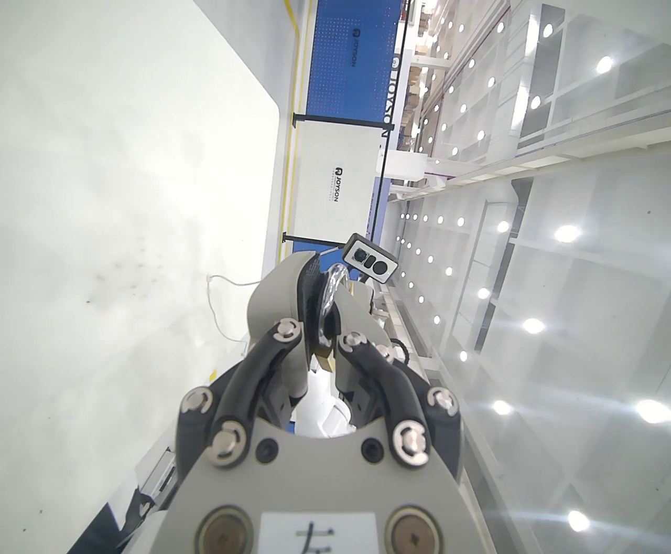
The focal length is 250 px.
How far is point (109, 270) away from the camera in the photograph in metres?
0.240

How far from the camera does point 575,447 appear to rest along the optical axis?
146.03 inches

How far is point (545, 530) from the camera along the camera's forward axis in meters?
3.864

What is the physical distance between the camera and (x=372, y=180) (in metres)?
2.834

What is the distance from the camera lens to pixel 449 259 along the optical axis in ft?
23.536

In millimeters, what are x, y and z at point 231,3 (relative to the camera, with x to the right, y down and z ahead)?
(-536, -1537, 1293)

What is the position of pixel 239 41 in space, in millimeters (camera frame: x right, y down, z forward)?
(-538, -1463, 1472)

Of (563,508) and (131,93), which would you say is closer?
(131,93)

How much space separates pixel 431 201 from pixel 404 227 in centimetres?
119.3

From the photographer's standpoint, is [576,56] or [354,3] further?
[576,56]

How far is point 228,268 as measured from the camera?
1.649 feet

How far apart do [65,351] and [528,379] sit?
6.376 metres

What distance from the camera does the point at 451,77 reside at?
6694 mm

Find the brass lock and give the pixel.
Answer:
[332, 294]

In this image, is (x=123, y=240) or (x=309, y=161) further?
(x=309, y=161)

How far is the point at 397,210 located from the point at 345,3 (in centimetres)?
663.8

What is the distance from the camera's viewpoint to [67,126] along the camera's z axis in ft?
0.569

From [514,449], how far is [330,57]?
7.178m
